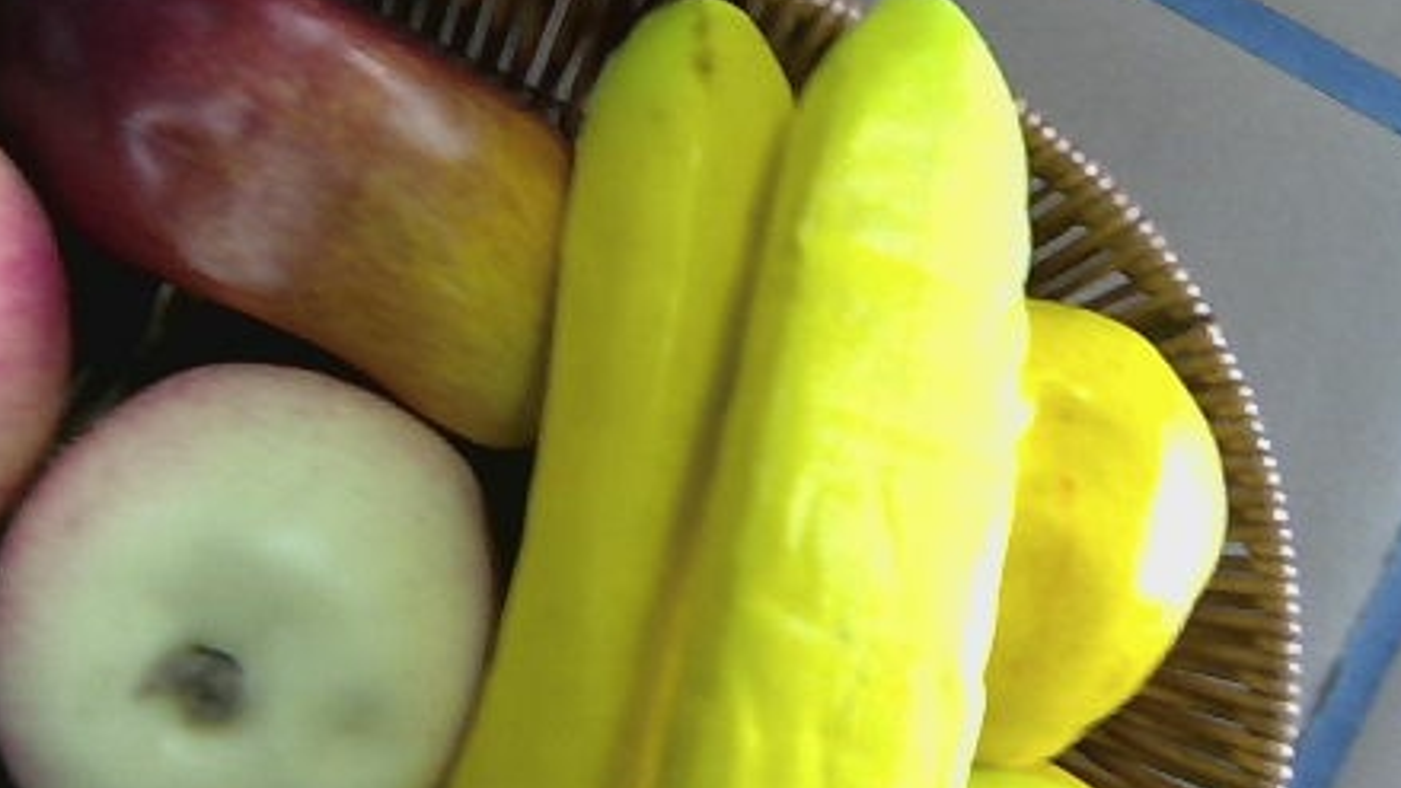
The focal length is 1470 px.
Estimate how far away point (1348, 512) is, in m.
0.293
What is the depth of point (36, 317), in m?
0.196
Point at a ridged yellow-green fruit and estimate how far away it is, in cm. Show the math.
Position in the image: (837, 601)
Opposite edges: (716, 470), (1003, 544)
Apparent span = sqrt((1003 - 716)^2 + (544 - 470)^2) = 296 px
Actual span ≈ 3.0 cm
Depth = focal length * actual span / apparent span = 1470 * 3.0 / 296 = 14.9 cm
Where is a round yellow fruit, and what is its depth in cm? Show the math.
Position in the image: (1115, 547)
Opposite edges: (1091, 726), (1136, 333)
Apparent span = sqrt((1136 - 1091)^2 + (726 - 333)^2) = 396 px
Actual span ≈ 5.5 cm
Depth = focal length * actual span / apparent span = 1470 * 5.5 / 396 = 20.4 cm
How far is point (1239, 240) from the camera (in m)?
0.292
